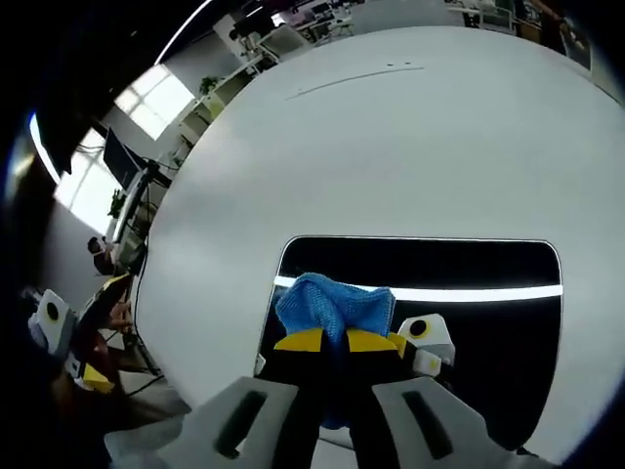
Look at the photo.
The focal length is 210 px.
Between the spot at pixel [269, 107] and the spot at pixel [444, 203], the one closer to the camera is the spot at pixel [444, 203].
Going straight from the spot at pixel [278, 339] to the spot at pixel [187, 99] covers 543.0 centimeters.
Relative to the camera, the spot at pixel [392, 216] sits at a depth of 15.7 centimeters.
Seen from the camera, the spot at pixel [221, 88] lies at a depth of 264.3 centimeters.
